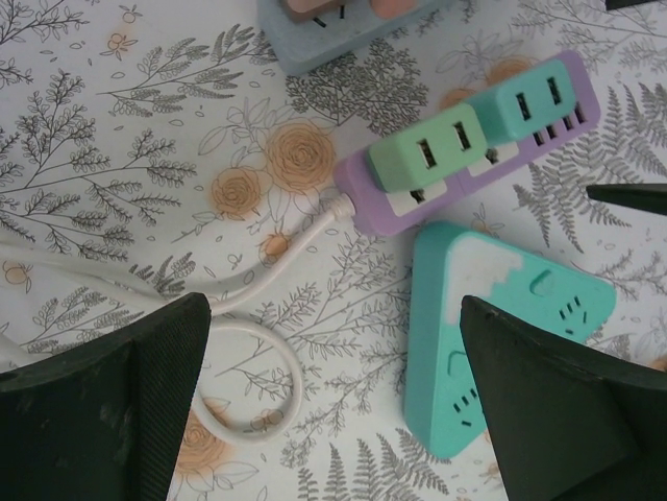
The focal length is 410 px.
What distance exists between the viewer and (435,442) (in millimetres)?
230

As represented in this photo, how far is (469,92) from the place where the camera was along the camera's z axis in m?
0.256

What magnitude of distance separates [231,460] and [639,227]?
318mm

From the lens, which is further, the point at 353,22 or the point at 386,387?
the point at 386,387

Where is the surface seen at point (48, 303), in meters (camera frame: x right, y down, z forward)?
(-0.149, 0.027, 0.214)

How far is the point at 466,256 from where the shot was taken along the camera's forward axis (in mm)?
209

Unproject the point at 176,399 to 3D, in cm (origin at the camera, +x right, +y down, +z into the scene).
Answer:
(-4.5, 4.3, 11.9)

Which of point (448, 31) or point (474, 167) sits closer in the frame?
point (474, 167)

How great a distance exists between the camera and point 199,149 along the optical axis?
0.739ft

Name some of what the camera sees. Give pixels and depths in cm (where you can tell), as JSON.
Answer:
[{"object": "triangle socket", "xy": [439, 344], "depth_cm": 21.6}, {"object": "cord", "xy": [296, 386]}]

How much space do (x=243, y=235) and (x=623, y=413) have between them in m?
0.197

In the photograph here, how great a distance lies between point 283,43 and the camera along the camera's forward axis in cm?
20.5

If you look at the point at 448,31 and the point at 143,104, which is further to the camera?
the point at 448,31

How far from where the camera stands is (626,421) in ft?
0.208

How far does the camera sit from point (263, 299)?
9.38 inches

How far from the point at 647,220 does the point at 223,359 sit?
0.307 m

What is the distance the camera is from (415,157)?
0.172 meters

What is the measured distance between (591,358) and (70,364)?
108 mm
